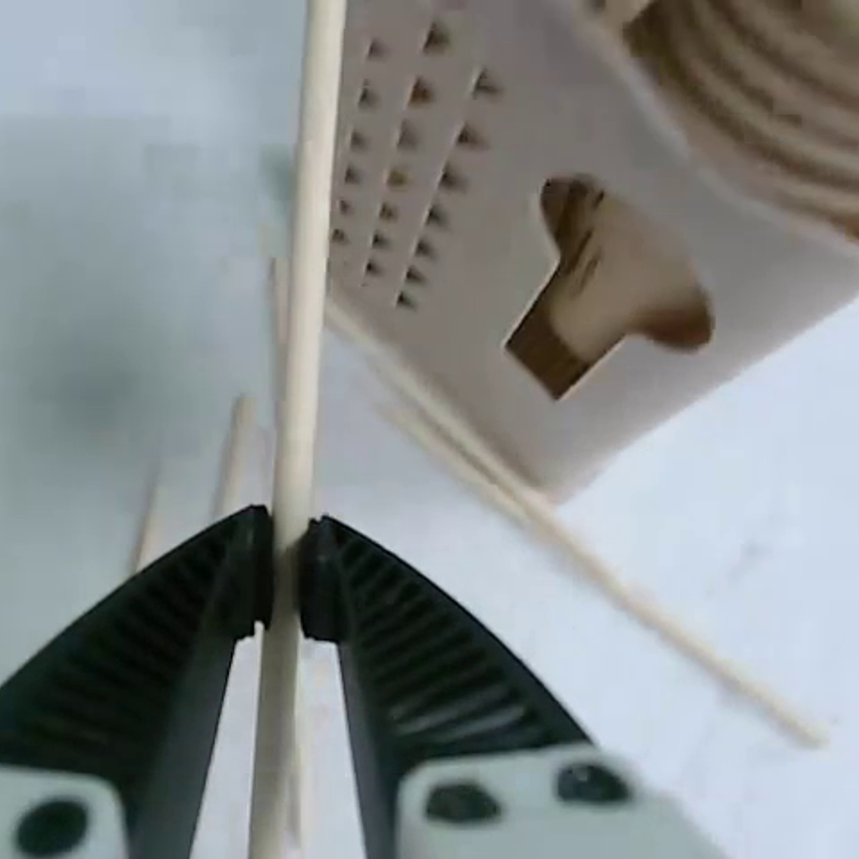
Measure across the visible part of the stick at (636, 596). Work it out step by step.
Real size ~ 17.6 cm
Opposite edges: (401, 410), (822, 743)
Size in the image = sqrt((822 - 401)**2 + (743 - 410)**2) = 537 px
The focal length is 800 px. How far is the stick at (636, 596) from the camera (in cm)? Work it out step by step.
Depth = focal length * real size / size in the image = 800 * 17.6 / 537 = 26.2 cm
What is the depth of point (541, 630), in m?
0.266
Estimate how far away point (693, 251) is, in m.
0.156
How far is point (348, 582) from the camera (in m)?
0.118
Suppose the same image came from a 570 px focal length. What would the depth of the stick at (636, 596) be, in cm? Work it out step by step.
Depth = focal length * real size / size in the image = 570 * 17.6 / 537 = 18.7 cm
